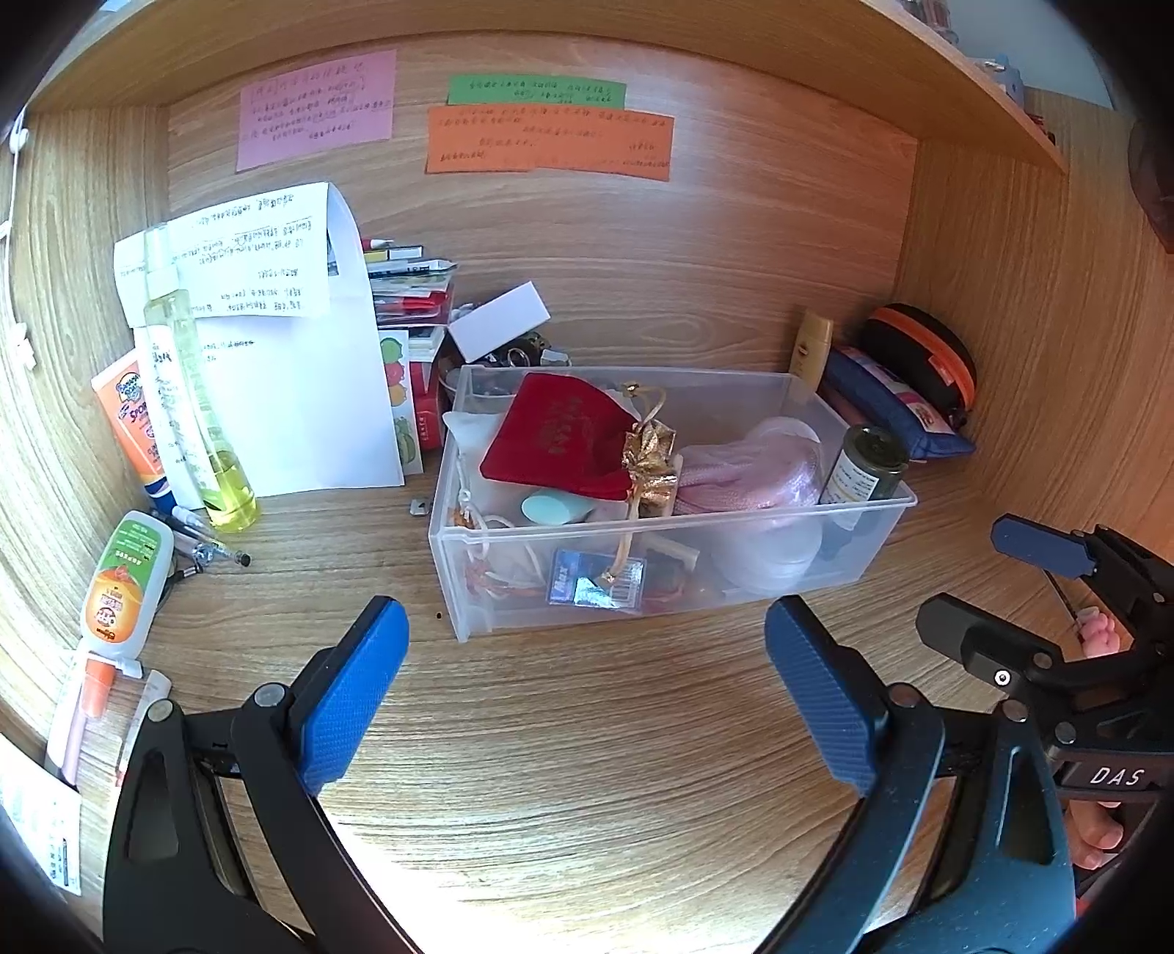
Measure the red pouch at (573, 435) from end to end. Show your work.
Physical size: about 5.9 cm
Endpoints: (502, 422), (623, 444)
Size in the image = sqrt((623 - 502)^2 + (444 - 422)^2) = 123 px
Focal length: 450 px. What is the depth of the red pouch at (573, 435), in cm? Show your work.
Depth = focal length * physical size / size in the image = 450 * 5.9 / 123 = 21.6 cm
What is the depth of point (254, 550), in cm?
24.1
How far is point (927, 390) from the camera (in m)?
0.349
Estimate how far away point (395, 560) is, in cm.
25.2
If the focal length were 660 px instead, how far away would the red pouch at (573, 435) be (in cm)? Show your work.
Depth = focal length * physical size / size in the image = 660 * 5.9 / 123 = 31.7 cm
